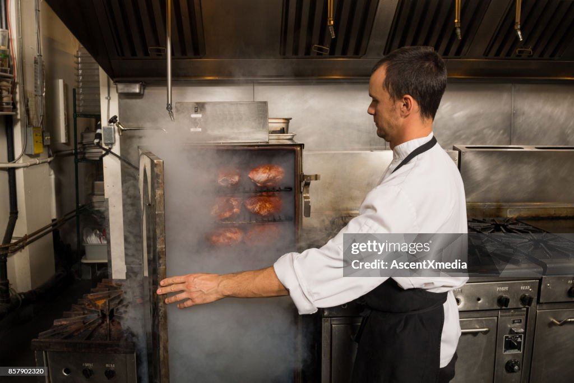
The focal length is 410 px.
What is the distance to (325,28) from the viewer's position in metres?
2.83

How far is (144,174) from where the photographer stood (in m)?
1.92

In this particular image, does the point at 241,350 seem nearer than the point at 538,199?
Yes

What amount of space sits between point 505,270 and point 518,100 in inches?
65.4

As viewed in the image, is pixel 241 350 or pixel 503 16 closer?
pixel 241 350

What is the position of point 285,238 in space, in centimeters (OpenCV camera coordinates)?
(-1, 29, 256)

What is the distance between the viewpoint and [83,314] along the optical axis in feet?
7.16

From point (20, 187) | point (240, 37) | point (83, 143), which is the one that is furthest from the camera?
point (83, 143)

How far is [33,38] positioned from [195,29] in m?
2.19

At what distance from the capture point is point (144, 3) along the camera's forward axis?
8.69 ft

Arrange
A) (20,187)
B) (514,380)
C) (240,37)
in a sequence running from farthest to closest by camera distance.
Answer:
(20,187) > (240,37) > (514,380)

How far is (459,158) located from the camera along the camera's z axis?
9.85 feet

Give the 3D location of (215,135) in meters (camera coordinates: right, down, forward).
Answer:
(-0.40, -0.32, 2.32)

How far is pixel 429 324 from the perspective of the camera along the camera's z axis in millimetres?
1443

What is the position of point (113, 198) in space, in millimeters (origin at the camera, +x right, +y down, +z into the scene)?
(-1337, 56, 3174)

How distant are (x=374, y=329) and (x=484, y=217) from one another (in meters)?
1.93

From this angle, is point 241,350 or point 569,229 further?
point 569,229

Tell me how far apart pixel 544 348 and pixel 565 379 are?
249mm

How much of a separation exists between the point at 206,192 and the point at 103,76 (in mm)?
1351

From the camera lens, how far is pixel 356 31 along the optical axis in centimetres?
286

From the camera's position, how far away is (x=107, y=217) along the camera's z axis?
321 centimetres

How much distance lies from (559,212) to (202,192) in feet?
8.72

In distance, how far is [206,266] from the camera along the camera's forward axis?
95.7 inches
